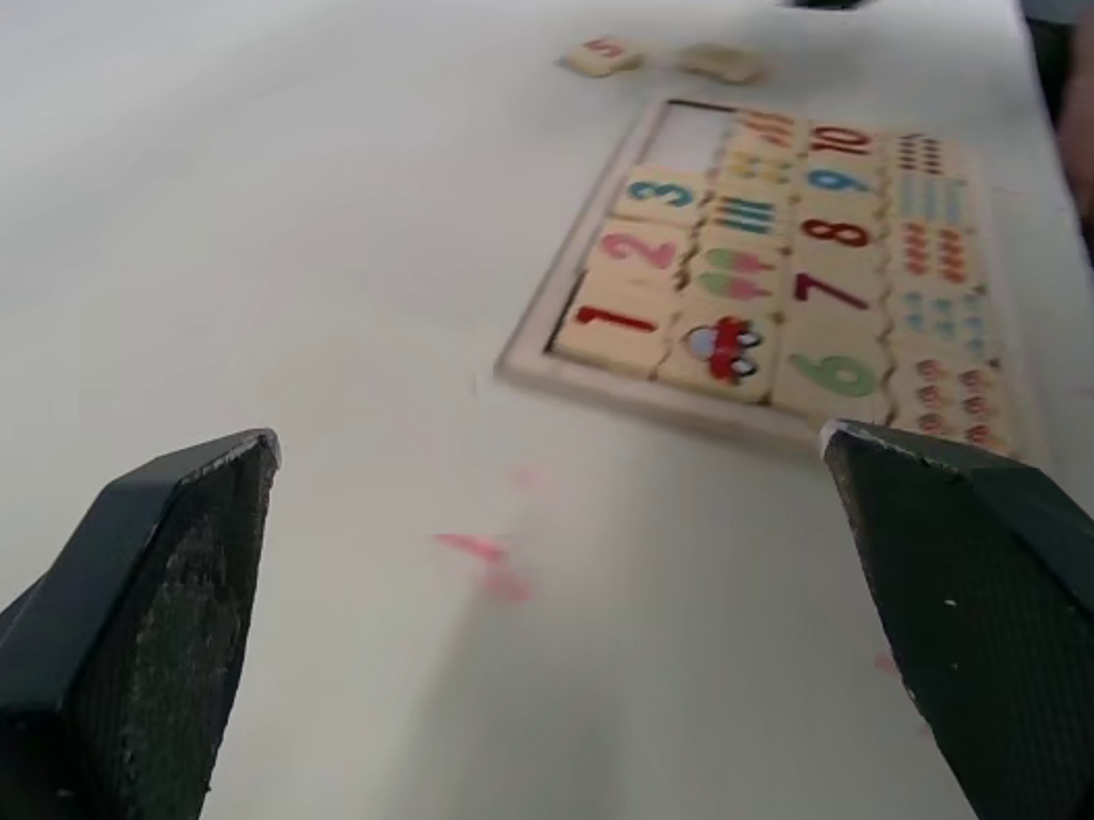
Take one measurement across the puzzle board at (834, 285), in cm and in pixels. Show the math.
Real size: about 13.3 cm
Endpoints: (566, 244), (1004, 311)
Apparent size = sqrt((1004 - 566)^2 + (311 - 244)^2) = 443 px
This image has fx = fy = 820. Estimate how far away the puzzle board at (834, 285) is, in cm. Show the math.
Depth = focal length * real size / apparent size = 820 * 13.3 / 443 = 24.6 cm
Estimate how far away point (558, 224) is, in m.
0.276
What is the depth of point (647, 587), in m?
0.167
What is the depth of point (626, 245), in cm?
25.9
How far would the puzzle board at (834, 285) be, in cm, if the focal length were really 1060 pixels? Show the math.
Depth = focal length * real size / apparent size = 1060 * 13.3 / 443 = 31.8 cm
